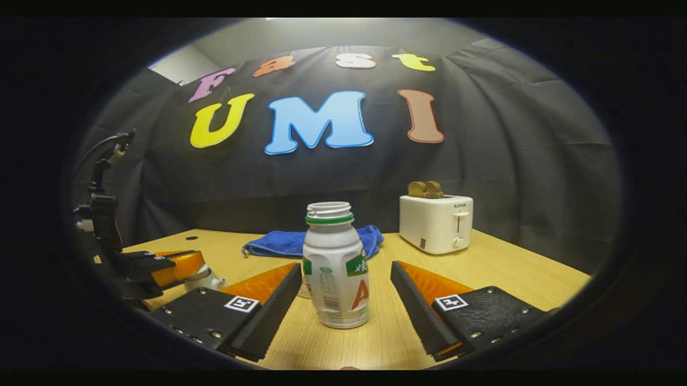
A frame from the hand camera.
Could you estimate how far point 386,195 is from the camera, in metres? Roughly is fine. about 0.58 metres
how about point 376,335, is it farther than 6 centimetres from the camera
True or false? true
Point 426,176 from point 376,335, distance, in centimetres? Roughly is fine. about 57 centimetres
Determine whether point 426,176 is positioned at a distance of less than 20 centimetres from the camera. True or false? false
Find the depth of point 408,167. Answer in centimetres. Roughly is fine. about 56 centimetres
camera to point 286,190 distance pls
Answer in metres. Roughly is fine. about 0.58 metres
